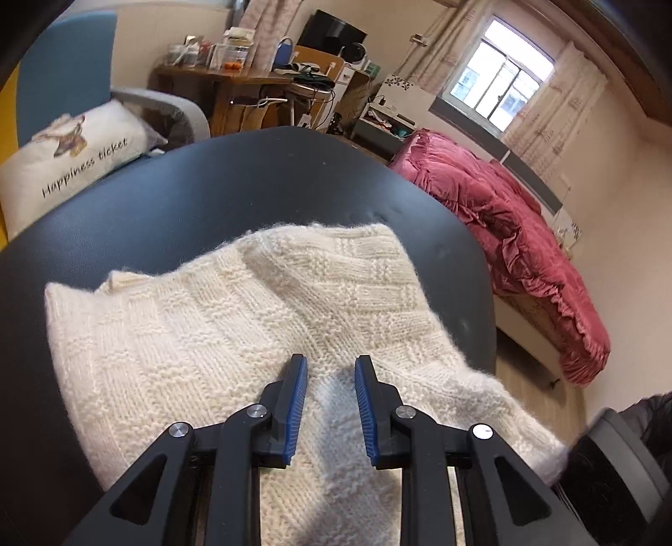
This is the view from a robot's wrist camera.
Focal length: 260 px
* **the dark round table at (210,189) depth:** 26.9cm
* **the red quilt at (504,235) depth:** 80.6cm
* **pixel (432,241) depth:** 39.9cm
* **pixel (209,180) depth:** 27.8cm
* **pixel (478,345) depth:** 29.0cm
